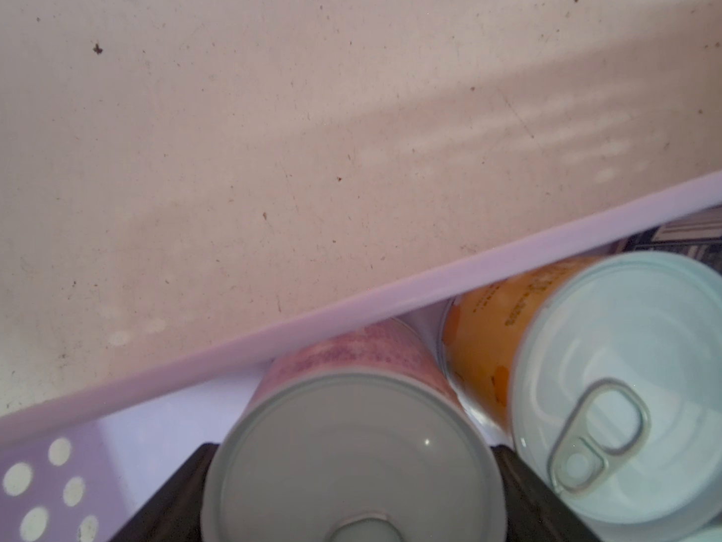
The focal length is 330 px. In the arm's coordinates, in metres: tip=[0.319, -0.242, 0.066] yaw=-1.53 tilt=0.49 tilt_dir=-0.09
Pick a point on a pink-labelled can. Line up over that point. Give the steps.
Pink-labelled can: pixel (355, 484)
Spot straight below the gripper: (355, 463)
Offset right in the picture ≈ -0.003 m
Offset up in the picture ≈ 0.011 m, ignoring height (the point only appears below the landing spot because of the viewpoint)
Picture right, in the arm's axes = (cos(yaw), sin(yaw)) = (cos(-1.53), sin(-1.53)) = (0.041, -0.999)
Picture up, in the arm's axes = (-sin(yaw), cos(yaw)) = (0.999, 0.041)
Move = offset right × picture right + offset up × picture up = -0.003 × (0.041, -0.999) + 0.011 × (0.999, 0.041) = (0.011, 0.003) m
New position = tip + move = (0.319, -0.242) + (0.011, 0.003) = (0.330, -0.239) m
Length of the move = √(0.011² + 0.003²) = 0.011 m
Lined up already (within 0.02 m)? 0.011 < 0.02, so yes
